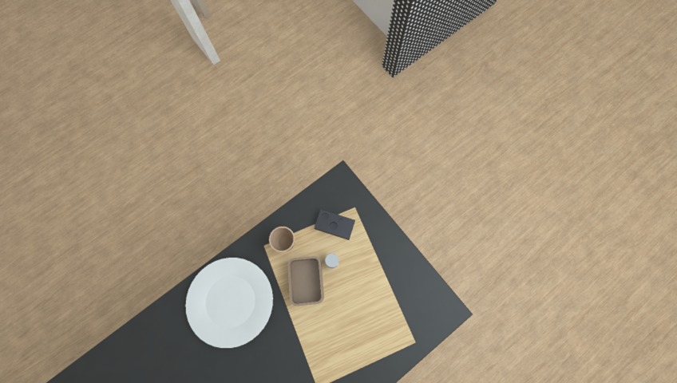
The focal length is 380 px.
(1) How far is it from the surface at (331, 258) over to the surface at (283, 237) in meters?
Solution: 0.16
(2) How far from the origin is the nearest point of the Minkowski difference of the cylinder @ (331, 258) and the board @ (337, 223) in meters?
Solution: 0.05
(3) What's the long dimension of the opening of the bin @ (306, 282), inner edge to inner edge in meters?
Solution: 0.11
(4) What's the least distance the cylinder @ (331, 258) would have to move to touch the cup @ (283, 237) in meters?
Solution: 0.09
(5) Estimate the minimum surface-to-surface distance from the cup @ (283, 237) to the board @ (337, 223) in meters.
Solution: 0.06
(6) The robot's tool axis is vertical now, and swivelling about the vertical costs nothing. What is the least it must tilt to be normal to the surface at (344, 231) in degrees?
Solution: 0
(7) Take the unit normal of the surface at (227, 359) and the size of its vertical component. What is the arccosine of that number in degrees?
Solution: 0
